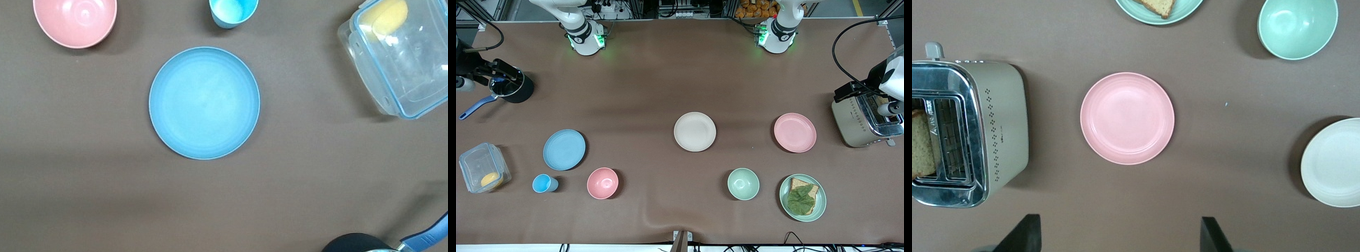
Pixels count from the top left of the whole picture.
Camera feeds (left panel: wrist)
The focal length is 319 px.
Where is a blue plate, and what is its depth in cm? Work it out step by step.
Location: (205, 102)
Opposite edges: (164, 143), (244, 63)
Size in the image = √((244 − 164)² + (143 − 63)²) = 113 px
Real size ≈ 20.4 cm
Depth = focal length × real size ÷ size in the image = 319 × 20.4 ÷ 113 = 57.6 cm
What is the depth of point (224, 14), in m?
0.565
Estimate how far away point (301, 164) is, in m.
0.613
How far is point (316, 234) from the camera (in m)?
0.640
